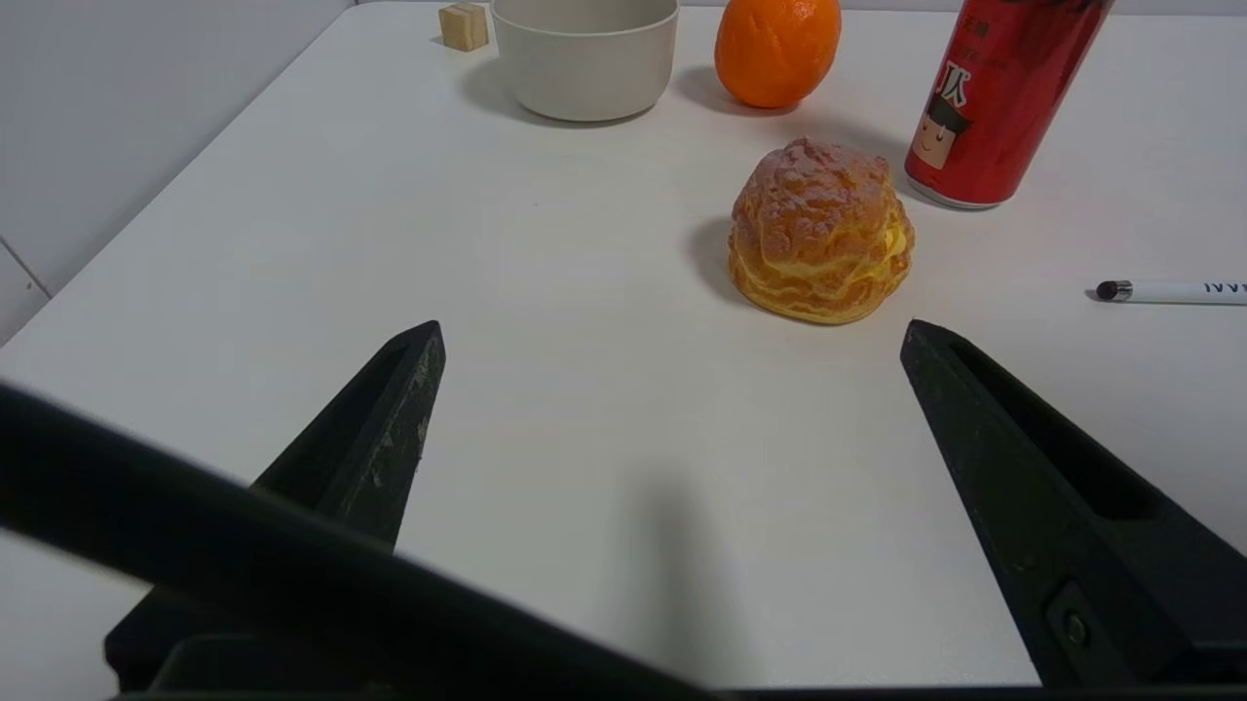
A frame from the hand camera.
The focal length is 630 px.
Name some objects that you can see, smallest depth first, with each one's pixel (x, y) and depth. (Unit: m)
- brown bread bun: [820, 233], 0.228 m
- white pen: [1205, 292], 0.261 m
- red soda can: [1006, 69], 0.270 m
- white bowl: [583, 60], 0.346 m
- orange fruit: [770, 54], 0.361 m

